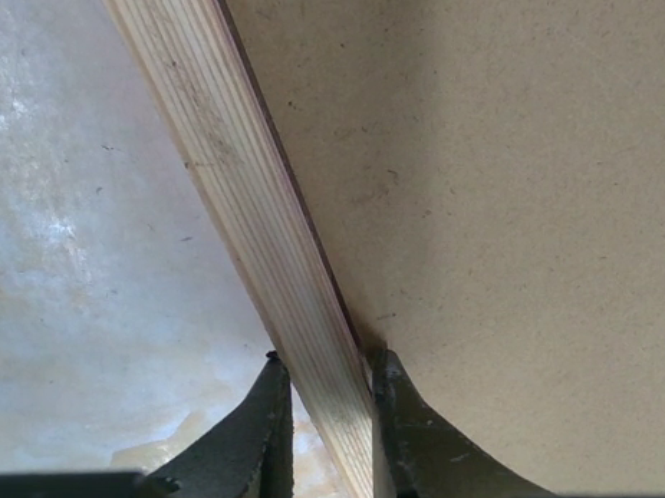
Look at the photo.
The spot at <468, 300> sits 153 mm from the camera.
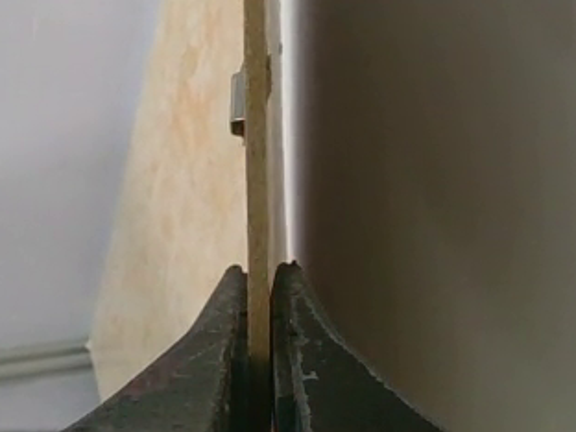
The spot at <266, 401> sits 103 mm from the camera.
